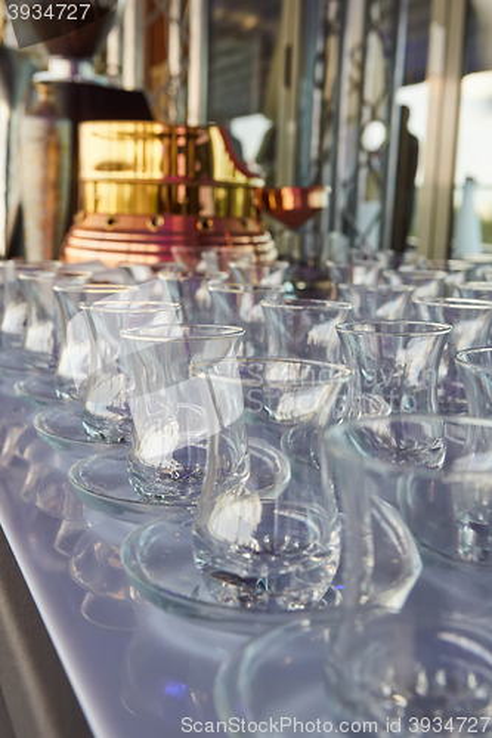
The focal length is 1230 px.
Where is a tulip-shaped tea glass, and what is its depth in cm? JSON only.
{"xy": [271, 504], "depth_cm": 46.5}
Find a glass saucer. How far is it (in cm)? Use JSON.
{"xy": [194, 598], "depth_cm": 44.1}
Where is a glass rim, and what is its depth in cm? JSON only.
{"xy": [281, 360], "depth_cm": 50.2}
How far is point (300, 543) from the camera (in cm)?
45.6
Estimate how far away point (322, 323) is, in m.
0.671
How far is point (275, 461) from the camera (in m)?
0.493
